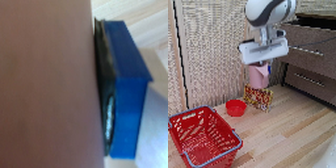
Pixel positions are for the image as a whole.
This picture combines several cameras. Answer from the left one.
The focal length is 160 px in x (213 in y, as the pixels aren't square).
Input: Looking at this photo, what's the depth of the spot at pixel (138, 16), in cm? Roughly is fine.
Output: I'd estimate 40cm.
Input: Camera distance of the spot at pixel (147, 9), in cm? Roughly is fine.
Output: About 40cm.
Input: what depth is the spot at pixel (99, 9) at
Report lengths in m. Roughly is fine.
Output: Around 0.38m.
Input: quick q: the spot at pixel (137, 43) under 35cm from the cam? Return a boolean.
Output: false
